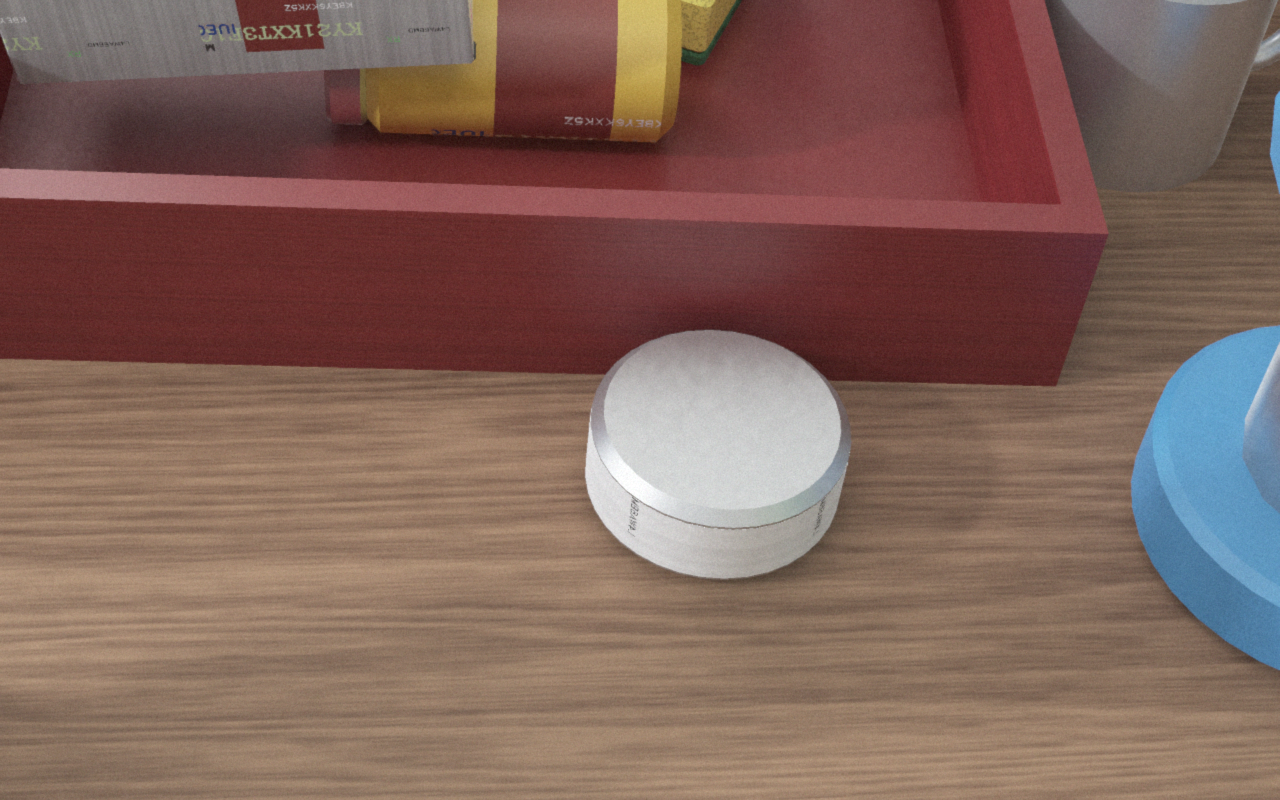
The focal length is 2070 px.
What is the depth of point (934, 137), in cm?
82.1
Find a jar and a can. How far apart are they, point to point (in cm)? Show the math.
Jar: at (533, 76), depth ≈ 75.6 cm
Can: at (716, 454), depth ≈ 65.9 cm
Difference across the image ≈ 14.9 cm
Depth difference = 75.6 − 65.9 = 9.7 cm
Total distance = √(difference across the image² + depth difference²) = √(14.9² + 9.7²) = 17.8 cm
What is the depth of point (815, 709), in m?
0.639
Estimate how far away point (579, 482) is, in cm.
69.2
